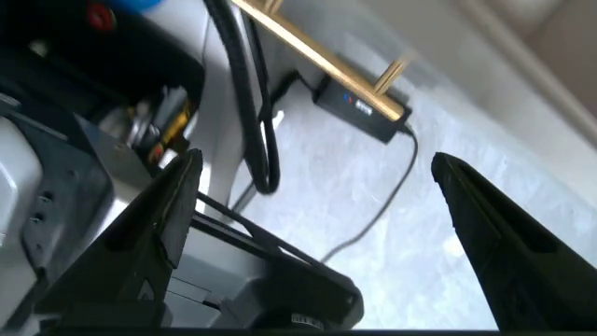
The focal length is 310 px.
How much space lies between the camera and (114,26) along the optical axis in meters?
0.357

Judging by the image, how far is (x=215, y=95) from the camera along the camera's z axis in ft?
1.331

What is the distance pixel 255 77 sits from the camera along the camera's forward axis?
411 mm

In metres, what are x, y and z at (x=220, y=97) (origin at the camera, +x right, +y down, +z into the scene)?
(-0.103, -0.092, 0.408)

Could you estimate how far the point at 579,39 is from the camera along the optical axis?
0.744ft

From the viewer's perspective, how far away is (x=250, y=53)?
1.274ft

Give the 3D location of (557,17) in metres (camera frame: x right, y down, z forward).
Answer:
(0.210, -0.122, 0.251)

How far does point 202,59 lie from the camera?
0.378 meters

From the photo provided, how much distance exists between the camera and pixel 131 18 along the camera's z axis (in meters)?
0.356

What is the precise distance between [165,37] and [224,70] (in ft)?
0.250

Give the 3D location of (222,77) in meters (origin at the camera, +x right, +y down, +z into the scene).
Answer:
(-0.097, -0.114, 0.393)

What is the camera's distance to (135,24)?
0.359 m

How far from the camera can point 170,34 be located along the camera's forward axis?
36.4 cm
